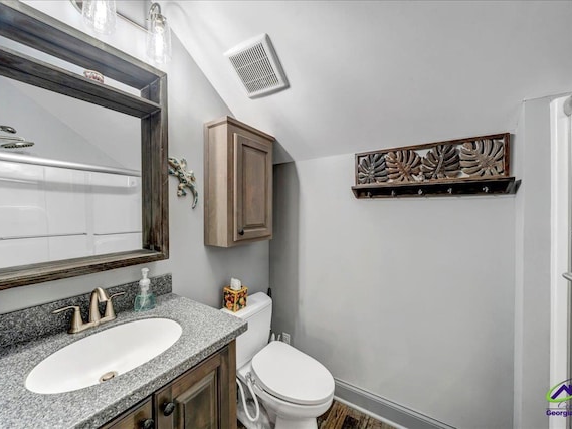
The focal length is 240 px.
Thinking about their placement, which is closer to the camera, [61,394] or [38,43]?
[61,394]

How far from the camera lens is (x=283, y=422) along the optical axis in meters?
1.29

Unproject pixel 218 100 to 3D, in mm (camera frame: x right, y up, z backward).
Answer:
(-437, 730, -1544)

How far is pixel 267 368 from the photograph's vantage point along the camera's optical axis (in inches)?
54.7

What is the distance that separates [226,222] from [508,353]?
1.62m

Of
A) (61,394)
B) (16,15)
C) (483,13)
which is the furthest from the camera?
(483,13)

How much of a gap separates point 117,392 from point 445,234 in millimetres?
1600

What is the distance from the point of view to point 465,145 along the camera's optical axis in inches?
52.0

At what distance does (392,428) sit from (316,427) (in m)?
0.56

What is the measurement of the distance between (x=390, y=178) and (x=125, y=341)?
160cm

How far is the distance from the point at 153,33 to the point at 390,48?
1.08 m

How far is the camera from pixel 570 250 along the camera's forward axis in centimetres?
96

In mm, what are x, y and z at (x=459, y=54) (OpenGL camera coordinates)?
(733, 677, -1061)

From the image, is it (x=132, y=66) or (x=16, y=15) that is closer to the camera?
(x=16, y=15)

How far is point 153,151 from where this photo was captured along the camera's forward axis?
3.81 ft

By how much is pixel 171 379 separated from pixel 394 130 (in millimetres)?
1557

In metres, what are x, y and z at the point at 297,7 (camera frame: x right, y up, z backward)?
(0.04, 0.90, -1.06)

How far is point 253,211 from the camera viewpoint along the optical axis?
1.57m

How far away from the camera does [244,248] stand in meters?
1.78

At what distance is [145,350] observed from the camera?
3.18 ft

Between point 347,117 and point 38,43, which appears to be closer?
point 38,43

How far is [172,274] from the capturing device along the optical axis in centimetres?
129

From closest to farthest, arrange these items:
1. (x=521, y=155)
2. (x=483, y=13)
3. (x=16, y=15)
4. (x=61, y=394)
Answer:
(x=61, y=394) → (x=16, y=15) → (x=483, y=13) → (x=521, y=155)
